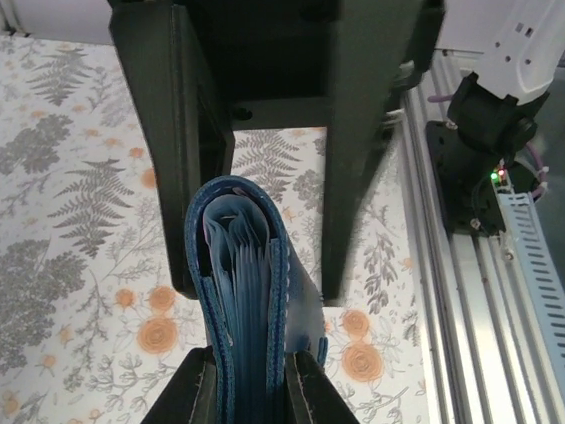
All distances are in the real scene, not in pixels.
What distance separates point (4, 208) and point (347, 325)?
1.389 feet

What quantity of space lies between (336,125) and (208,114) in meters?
0.04

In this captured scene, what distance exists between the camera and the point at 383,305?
47.0cm

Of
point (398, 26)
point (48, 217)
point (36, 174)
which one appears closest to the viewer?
point (398, 26)

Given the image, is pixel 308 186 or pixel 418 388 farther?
pixel 308 186

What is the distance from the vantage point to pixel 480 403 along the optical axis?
1.360 ft

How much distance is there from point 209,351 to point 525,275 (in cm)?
51.3

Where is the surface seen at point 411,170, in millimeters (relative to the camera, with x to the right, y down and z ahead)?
(172, -56, 603)

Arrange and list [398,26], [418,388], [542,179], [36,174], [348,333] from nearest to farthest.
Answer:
[398,26]
[418,388]
[348,333]
[36,174]
[542,179]

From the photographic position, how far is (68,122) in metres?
0.60

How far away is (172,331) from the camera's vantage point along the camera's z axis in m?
0.42

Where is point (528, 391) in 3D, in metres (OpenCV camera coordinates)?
(0.231, 0.170, 0.425)

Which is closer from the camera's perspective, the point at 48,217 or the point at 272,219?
the point at 272,219

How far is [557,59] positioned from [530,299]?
246 millimetres

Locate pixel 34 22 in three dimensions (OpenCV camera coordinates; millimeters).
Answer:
(-468, -358, 777)

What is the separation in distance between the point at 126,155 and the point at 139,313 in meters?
0.24

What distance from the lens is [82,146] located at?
57.2cm

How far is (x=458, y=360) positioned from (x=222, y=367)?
16.56 inches

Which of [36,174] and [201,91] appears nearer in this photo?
[201,91]

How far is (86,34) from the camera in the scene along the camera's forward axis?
767mm

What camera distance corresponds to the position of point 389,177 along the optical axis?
0.59 meters

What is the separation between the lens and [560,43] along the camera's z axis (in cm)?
42.2

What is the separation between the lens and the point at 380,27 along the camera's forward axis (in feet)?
0.35
